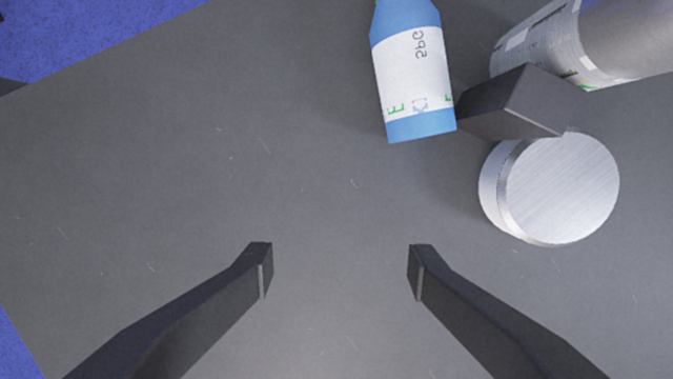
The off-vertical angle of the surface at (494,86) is 0°.
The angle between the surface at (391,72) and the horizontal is 46°.
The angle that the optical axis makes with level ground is 82°.
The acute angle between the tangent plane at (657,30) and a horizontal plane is 65°.
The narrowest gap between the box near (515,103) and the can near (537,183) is 7 mm.
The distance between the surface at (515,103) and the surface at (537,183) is 78 mm.
